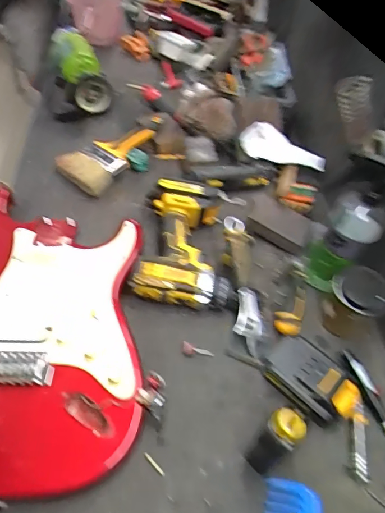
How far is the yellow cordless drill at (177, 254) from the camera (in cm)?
62.4
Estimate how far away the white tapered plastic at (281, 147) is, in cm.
76.6
